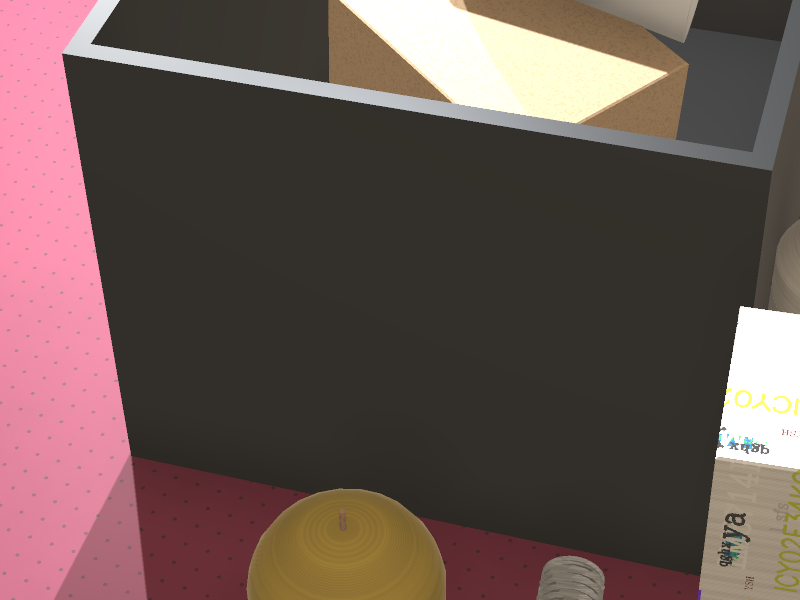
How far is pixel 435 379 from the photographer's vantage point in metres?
0.798

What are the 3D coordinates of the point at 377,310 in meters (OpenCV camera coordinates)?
(-0.009, 0.004, 0.781)

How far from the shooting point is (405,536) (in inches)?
30.19

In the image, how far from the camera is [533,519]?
83.9cm

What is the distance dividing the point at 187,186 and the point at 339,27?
133 millimetres

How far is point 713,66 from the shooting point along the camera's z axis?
1078 millimetres

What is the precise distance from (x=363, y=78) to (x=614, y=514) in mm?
214

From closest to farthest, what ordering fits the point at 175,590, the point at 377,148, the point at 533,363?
the point at 377,148, the point at 533,363, the point at 175,590

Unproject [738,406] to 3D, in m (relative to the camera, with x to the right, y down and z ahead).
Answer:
(0.108, 0.034, 0.644)

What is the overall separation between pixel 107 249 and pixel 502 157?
0.592 ft

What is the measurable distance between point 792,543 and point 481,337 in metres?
0.171

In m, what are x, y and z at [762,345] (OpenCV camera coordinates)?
(0.119, 0.015, 0.664)

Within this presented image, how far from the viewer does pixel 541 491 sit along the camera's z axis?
0.825 metres

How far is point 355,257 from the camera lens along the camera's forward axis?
0.764 metres

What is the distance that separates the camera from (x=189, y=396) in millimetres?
849

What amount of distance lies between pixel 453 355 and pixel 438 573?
0.277 feet

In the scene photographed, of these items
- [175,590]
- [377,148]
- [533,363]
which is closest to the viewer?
[377,148]

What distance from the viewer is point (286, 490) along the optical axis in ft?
2.860

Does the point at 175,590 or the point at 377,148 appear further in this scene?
the point at 175,590

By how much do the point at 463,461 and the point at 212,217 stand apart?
149 millimetres

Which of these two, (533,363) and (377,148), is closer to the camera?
(377,148)

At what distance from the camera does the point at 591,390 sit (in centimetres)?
77.7
